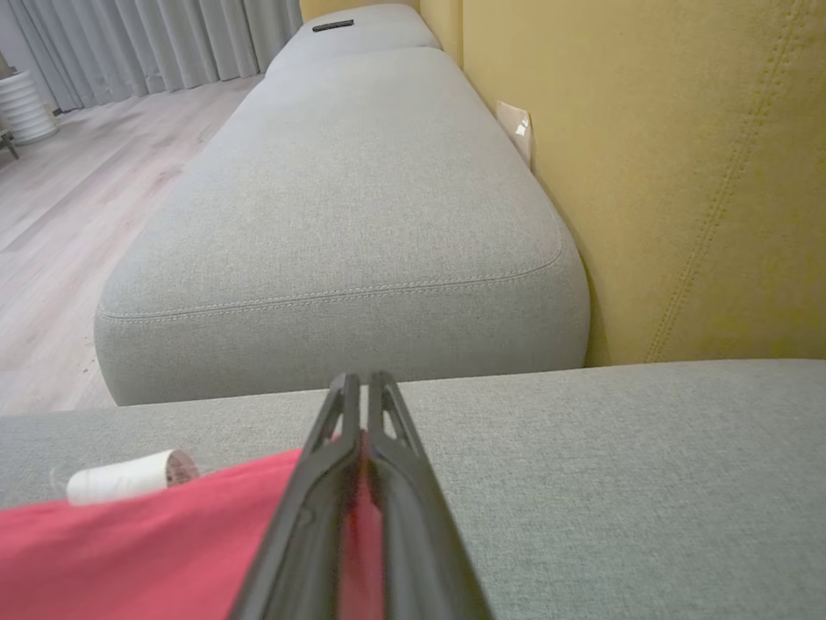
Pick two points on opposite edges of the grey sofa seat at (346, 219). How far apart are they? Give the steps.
Real size: about 49.9 cm
Opposite edges: (139, 237), (549, 203)
Size in pixels = sqrt((549 - 139)^2 + (237 - 203)^2) = 411 px
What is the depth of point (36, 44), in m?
3.02
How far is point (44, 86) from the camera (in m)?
3.19
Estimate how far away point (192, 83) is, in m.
3.19
